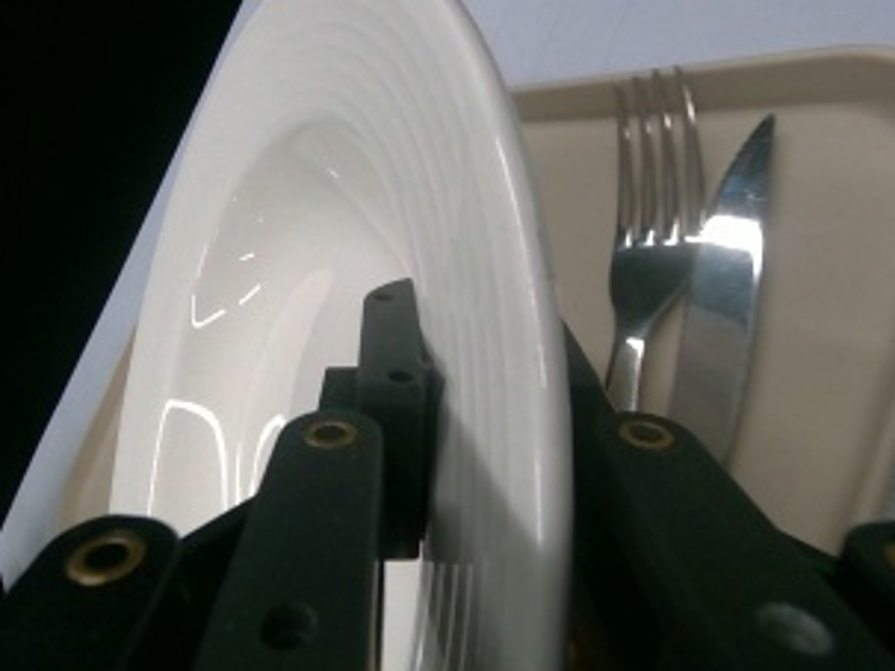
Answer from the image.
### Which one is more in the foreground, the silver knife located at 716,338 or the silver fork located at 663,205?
the silver knife

